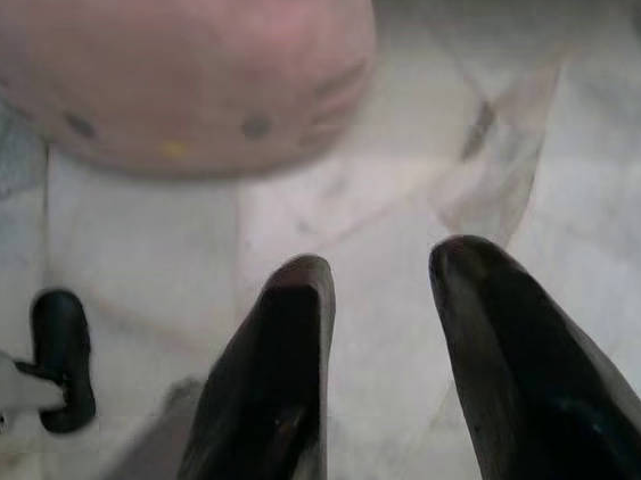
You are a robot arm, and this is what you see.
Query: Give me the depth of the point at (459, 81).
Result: 663 millimetres.
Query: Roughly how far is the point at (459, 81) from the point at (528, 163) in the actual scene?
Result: 153 millimetres.
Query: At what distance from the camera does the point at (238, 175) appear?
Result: 641 millimetres.
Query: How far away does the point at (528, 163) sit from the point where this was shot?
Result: 658 millimetres.
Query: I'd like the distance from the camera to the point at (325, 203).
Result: 645 millimetres.
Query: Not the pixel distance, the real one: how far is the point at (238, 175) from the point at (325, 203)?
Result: 126 millimetres.
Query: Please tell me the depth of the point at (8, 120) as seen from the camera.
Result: 633 millimetres.
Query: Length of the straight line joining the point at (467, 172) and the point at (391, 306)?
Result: 218 millimetres.
